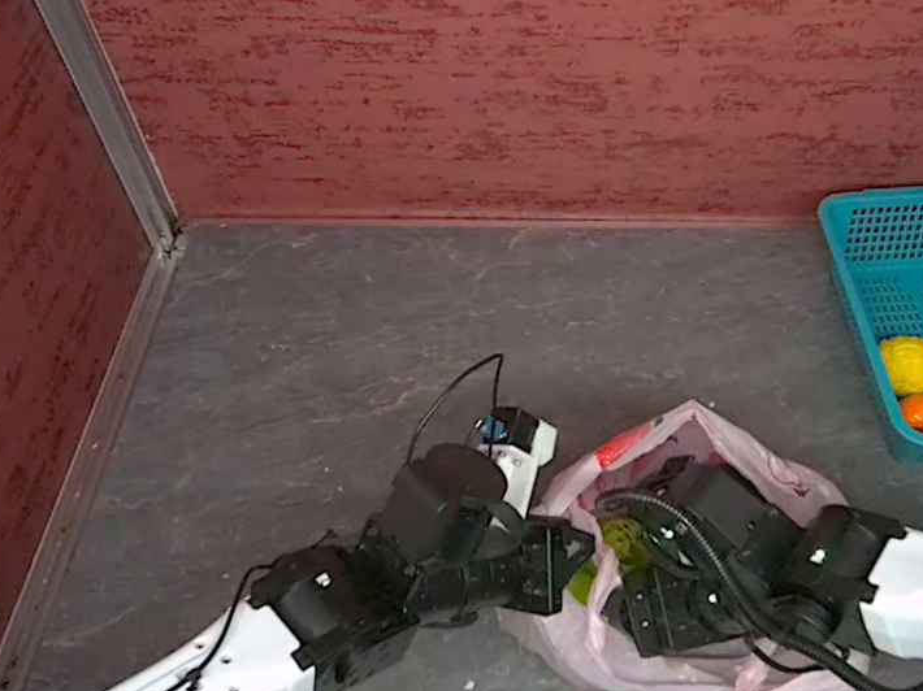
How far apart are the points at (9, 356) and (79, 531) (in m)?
0.194
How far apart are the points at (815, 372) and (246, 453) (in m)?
0.649
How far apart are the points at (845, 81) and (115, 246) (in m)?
0.911
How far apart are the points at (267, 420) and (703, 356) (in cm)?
50.4
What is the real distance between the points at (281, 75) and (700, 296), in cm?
56.5
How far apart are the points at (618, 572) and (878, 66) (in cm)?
67.5
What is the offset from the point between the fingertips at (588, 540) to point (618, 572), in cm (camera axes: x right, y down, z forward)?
2.3, 1.5, -3.8
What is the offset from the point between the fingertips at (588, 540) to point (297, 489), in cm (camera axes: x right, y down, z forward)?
-30.3, -0.3, 21.8
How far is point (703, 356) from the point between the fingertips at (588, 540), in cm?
39.4
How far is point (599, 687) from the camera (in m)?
0.735
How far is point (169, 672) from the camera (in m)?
0.499
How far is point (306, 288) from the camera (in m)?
1.169
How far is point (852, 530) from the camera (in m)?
0.596
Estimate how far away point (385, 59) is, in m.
1.072
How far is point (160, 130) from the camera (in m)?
1.165
